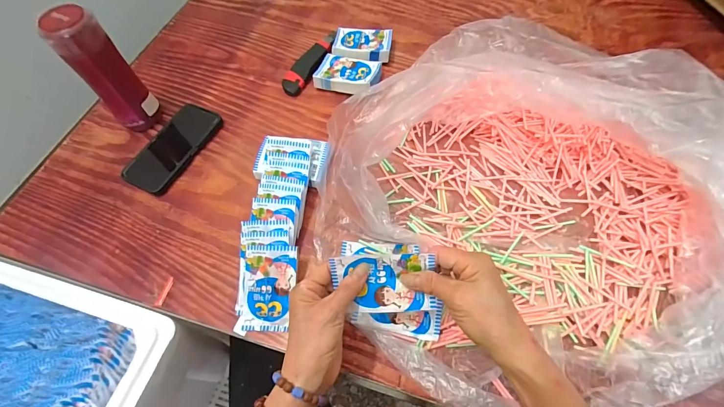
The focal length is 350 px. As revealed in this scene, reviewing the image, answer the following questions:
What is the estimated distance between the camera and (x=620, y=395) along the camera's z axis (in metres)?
0.35

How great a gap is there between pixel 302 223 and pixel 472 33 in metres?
0.40

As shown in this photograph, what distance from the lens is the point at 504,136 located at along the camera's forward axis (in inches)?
20.96

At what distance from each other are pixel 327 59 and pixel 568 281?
20.47 inches

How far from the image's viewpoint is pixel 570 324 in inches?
16.01

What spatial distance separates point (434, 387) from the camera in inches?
14.22

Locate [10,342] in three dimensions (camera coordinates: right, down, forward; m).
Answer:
(-0.541, 0.213, 0.541)

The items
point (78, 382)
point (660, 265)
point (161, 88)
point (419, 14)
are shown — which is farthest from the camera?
point (419, 14)

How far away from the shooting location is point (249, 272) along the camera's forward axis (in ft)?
1.46

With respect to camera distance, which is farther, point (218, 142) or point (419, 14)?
point (419, 14)

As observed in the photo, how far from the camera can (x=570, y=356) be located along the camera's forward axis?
0.40m

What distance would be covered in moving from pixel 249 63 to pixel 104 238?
1.281ft

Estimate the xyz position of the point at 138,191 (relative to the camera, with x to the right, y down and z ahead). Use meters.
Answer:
(-0.347, -0.019, 0.547)

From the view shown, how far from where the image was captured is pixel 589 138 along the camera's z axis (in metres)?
0.51

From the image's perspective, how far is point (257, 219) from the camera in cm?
47.2

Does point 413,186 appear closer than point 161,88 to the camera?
Yes

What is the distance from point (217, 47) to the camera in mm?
707

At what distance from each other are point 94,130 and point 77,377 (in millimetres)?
391

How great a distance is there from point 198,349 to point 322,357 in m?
0.28

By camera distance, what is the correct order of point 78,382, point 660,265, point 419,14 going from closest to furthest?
point 660,265
point 78,382
point 419,14

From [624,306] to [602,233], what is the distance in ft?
0.32

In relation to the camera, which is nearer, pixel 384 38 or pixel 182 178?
pixel 182 178

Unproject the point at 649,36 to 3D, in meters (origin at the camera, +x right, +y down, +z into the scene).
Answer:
(0.540, -0.312, 0.659)
